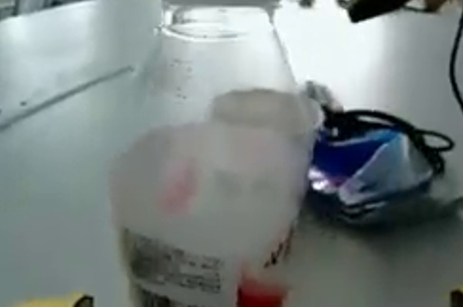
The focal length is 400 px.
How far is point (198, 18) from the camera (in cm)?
8.5
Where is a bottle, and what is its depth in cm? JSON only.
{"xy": [211, 173], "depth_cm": 9.2}
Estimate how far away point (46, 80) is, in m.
0.484
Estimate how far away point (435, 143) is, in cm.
39.4
